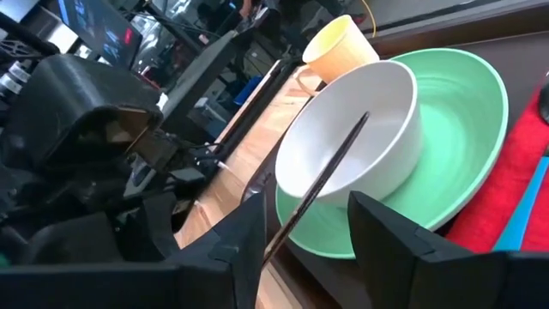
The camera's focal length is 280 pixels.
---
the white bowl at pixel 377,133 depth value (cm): 32.6
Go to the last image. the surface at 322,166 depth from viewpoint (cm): 34.8
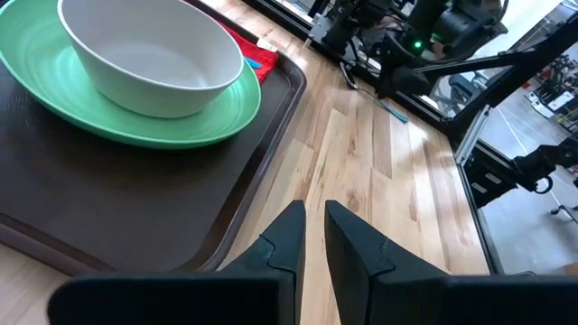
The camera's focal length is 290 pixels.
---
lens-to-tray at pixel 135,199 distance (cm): 24.7
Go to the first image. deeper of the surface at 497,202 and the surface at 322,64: surface at 322,64
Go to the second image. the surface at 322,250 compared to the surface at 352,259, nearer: surface at 352,259
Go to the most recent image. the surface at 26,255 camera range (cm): 19.0
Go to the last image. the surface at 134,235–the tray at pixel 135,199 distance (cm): 3.3
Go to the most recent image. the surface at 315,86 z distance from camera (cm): 55.6
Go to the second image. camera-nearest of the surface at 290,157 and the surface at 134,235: surface at 134,235
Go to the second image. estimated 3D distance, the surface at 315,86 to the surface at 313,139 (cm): 16.3
